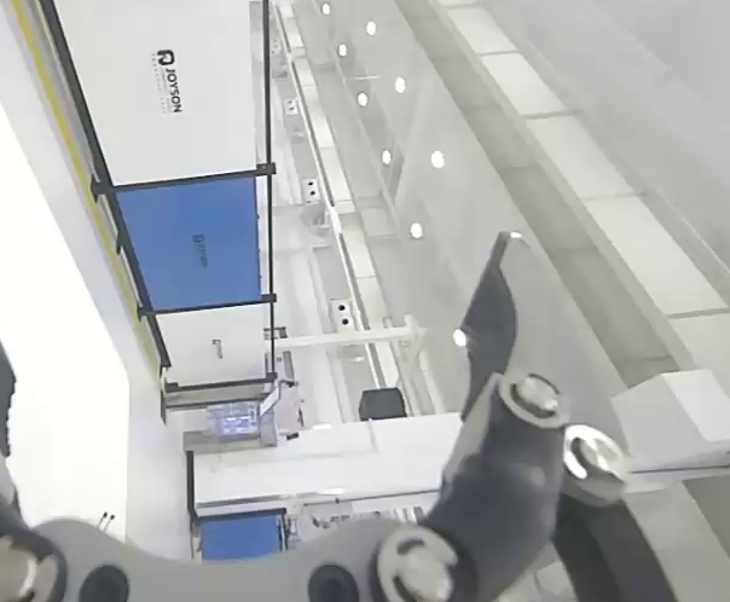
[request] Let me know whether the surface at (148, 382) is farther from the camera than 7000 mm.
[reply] No
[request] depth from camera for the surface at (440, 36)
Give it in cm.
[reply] 531.1 cm
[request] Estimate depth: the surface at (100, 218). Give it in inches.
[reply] 91.6 in
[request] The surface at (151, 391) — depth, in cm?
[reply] 350.0 cm
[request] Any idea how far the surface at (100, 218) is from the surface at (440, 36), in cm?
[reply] 423.6 cm
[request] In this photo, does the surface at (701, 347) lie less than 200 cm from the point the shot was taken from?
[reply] No
